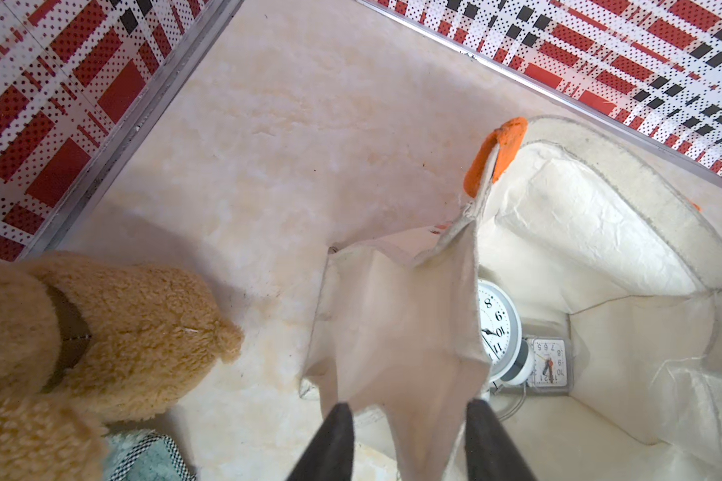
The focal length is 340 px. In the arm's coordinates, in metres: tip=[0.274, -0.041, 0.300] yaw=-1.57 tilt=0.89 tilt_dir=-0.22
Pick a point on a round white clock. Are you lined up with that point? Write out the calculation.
Round white clock: pixel (501, 328)
Going straight down, the gripper lands at: (336, 389)
Offset right in the image ~ 0.172 m
Offset up in the image ~ 0.057 m
Image right, in the arm's axes = (cos(yaw), sin(yaw)) = (cos(-1.57), sin(-1.57)) = (0.001, -1.000)
Image up, in the arm's axes = (-sin(yaw), cos(yaw)) = (1.000, 0.001)
Move = offset right * image right + offset up * image up = 0.172 * (0.001, -1.000) + 0.057 * (1.000, 0.001) = (0.057, -0.172) m
Target = tip + move = (0.274, -0.041) + (0.057, -0.172) = (0.331, -0.213) m
Distance to move = sqrt(0.057**2 + (-0.172)**2) = 0.181 m
Lined up (within 0.02 m)? 0.181 >= 0.02, so no
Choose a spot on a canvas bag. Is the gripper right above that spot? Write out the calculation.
Canvas bag: pixel (630, 232)
Going straight down, the gripper lands at: (336, 389)
Offset right in the image ~ 0.213 m
Offset up in the image ~ 0.111 m
Image right, in the arm's axes = (cos(yaw), sin(yaw)) = (cos(-1.57), sin(-1.57)) = (0.001, -1.000)
Image up, in the arm's axes = (-sin(yaw), cos(yaw)) = (1.000, 0.001)
Move = offset right * image right + offset up * image up = 0.213 * (0.001, -1.000) + 0.111 * (1.000, 0.001) = (0.111, -0.213) m
Target = tip + move = (0.274, -0.041) + (0.111, -0.213) = (0.385, -0.254) m
Distance to move = sqrt(0.111**2 + (-0.213)**2) = 0.240 m
Lined up (within 0.02 m)? 0.240 >= 0.02, so no
